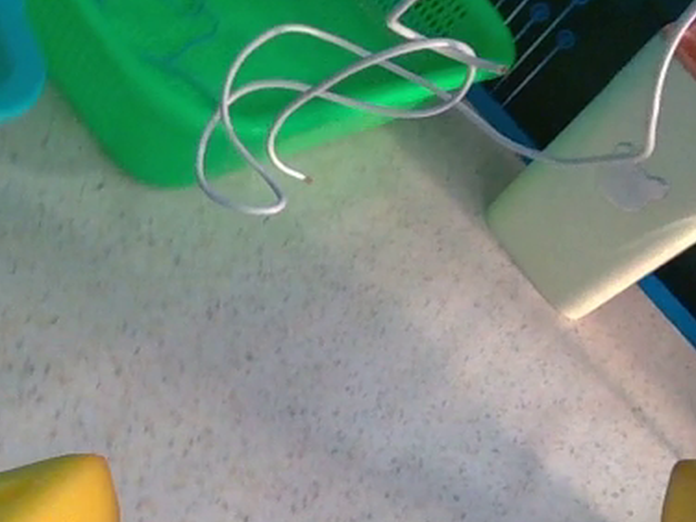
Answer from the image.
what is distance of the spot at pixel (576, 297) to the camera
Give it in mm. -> Somewhere near 555 millimeters.
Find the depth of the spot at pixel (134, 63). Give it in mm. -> The depth is 335 millimeters.
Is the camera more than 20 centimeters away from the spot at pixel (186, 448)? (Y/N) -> Y.
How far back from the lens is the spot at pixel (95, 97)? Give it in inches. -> Around 15.3 inches.
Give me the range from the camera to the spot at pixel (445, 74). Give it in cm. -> 48.6 centimeters, roughly.
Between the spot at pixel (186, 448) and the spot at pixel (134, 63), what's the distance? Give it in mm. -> I'd say 183 millimeters.
